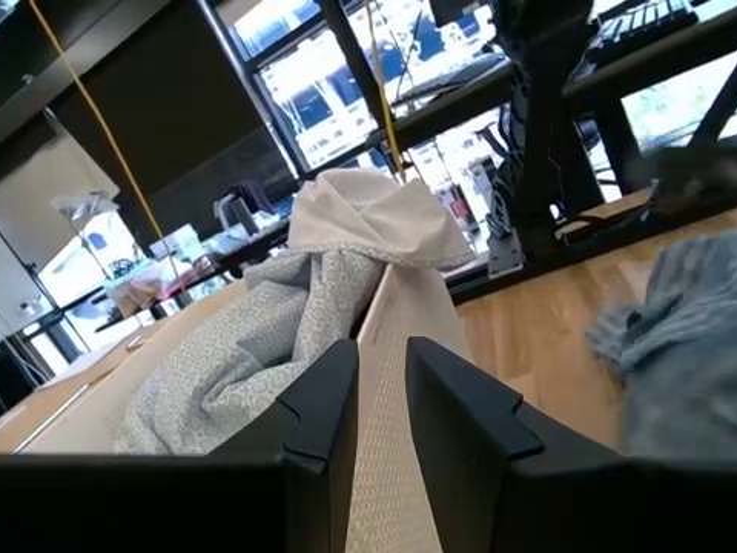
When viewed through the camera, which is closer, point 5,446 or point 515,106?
point 515,106

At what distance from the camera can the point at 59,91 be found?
10.300ft

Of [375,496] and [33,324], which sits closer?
[375,496]

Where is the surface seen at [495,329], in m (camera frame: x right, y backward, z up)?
(0.166, -0.671, -0.070)

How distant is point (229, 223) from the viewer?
2855mm

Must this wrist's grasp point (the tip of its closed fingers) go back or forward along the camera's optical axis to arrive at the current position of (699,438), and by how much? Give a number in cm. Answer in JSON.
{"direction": "forward", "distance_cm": 27.3}

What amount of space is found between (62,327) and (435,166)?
9.588 ft

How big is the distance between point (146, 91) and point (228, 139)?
61.3cm

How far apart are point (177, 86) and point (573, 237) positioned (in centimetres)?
311.6

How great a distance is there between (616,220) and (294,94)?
286.5 centimetres

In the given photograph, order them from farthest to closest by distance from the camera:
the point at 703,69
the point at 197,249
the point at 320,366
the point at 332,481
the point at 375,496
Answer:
the point at 197,249, the point at 703,69, the point at 375,496, the point at 320,366, the point at 332,481

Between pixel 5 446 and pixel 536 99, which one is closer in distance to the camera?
pixel 536 99

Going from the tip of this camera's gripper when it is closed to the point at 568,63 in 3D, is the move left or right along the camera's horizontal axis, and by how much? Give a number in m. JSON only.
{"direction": "right", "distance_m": 0.195}

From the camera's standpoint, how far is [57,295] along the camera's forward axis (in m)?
3.560

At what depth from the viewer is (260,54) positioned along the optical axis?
316.3 cm

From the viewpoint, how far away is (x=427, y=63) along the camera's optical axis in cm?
310.0

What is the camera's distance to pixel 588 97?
91.5cm

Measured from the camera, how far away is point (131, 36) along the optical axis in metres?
3.080

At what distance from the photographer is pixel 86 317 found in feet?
11.514

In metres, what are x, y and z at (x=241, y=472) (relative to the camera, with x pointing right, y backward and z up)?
(-0.009, -0.034, -0.014)

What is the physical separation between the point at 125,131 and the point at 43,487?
3.753 meters

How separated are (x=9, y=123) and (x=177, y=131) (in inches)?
45.56

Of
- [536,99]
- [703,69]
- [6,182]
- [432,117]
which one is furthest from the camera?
[6,182]

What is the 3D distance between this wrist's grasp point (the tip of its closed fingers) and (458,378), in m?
0.029

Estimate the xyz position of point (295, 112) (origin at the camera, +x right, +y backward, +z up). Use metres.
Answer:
(-0.489, -3.273, 1.083)

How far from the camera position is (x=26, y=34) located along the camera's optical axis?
119.13 inches

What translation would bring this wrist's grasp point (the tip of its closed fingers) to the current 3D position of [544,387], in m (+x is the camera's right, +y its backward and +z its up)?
(0.176, -0.409, -0.093)
